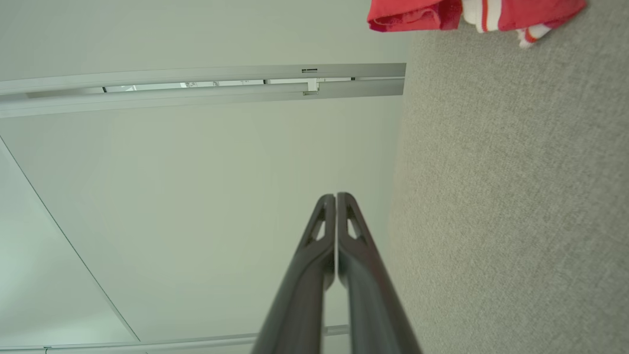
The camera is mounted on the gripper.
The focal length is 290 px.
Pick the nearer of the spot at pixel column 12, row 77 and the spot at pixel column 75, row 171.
spot at pixel column 12, row 77

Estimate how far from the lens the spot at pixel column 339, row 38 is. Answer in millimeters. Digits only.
617

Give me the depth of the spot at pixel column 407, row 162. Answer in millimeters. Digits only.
364

